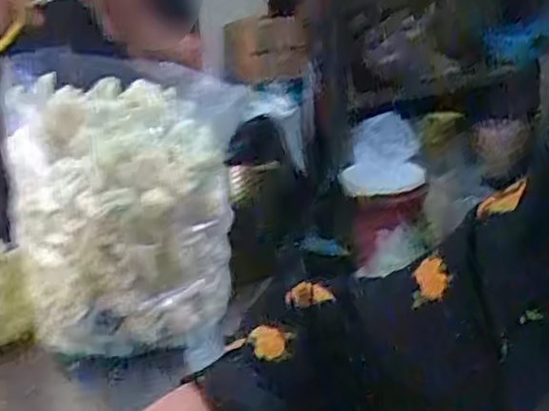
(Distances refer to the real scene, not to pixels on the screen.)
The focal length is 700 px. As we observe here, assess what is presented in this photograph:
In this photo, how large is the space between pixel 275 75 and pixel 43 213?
176.5 cm

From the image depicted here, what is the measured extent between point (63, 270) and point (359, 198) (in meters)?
1.846

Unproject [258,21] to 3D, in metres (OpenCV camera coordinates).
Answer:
(-0.053, -0.603, 2.299)

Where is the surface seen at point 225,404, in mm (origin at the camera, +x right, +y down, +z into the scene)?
(-21, 86, 303)

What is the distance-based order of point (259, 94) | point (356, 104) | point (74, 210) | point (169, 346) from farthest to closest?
point (356, 104)
point (259, 94)
point (169, 346)
point (74, 210)

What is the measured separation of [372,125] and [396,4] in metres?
0.449

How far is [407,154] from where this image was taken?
2720 millimetres

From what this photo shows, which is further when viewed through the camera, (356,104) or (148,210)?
(356,104)

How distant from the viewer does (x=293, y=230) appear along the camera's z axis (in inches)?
88.13

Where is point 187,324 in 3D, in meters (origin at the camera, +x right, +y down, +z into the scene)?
(-0.107, 0.146, 0.862)

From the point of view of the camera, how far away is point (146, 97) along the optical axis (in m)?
0.855

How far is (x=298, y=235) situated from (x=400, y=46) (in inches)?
36.91

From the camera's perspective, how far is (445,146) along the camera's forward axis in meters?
2.860

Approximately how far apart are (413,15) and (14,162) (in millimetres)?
2093

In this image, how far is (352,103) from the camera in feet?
8.183

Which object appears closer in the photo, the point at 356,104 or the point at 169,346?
the point at 169,346

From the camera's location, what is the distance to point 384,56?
2633 mm

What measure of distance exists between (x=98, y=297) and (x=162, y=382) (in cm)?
15.7

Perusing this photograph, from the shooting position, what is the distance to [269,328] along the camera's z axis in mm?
323

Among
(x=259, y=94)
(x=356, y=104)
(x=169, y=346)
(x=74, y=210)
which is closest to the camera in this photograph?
(x=74, y=210)

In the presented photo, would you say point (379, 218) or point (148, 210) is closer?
point (148, 210)

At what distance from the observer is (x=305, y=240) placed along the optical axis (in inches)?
91.49

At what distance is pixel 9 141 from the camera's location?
0.830 metres
